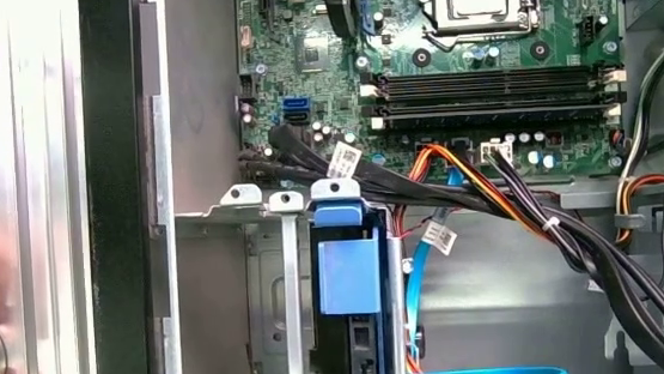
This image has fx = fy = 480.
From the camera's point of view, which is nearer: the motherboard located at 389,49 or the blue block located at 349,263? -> blue block
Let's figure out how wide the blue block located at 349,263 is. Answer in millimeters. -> 22
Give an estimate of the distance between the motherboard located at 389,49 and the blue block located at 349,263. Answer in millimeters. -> 190
